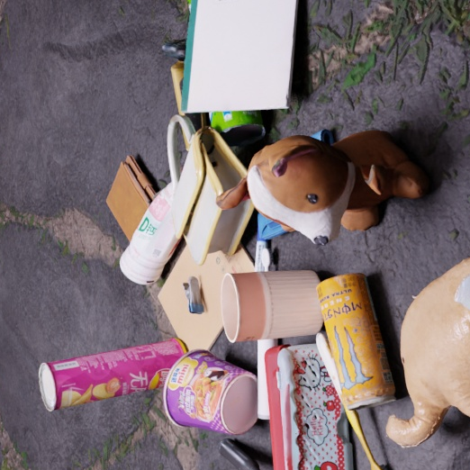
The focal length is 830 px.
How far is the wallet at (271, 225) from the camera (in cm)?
101.4
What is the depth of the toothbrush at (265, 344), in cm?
106.8
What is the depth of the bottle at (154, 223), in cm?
123.3
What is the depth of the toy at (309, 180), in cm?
85.5
